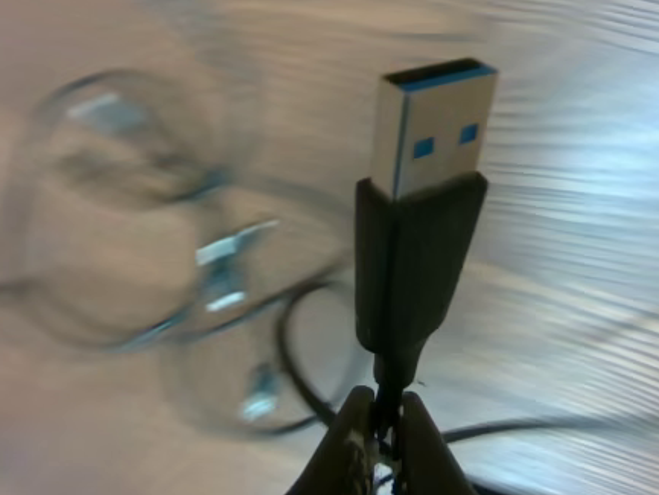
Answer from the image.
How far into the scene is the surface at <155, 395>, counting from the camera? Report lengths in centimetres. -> Roughly 35.7 centimetres.
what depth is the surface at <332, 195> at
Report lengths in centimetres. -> Roughly 28.9 centimetres.
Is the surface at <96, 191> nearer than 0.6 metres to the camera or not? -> Yes.
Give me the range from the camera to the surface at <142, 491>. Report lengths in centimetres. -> Roughly 37.7 centimetres.
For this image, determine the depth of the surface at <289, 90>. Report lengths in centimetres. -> Roughly 28.6 centimetres.
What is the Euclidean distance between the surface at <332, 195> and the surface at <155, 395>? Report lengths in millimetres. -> Roughly 190 millimetres.
